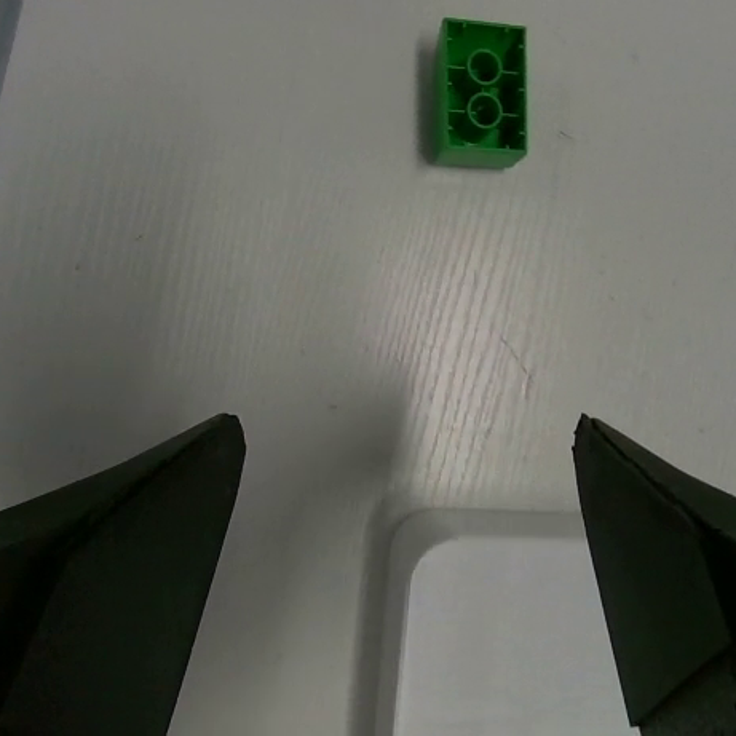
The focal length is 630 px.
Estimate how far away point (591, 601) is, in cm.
26.1
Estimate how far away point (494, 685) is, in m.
0.25
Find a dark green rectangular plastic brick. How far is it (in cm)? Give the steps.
Position in the image: (481, 56)
Edge pixels: (479, 166), (484, 22)
Span in the image = sqrt((484 - 479)**2 + (166 - 22)**2) = 144 px
Physical span ~ 5.1 cm
Distance = focal length * physical span / span in the image = 630 * 5.1 / 144 = 22.3 cm
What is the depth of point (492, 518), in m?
0.24
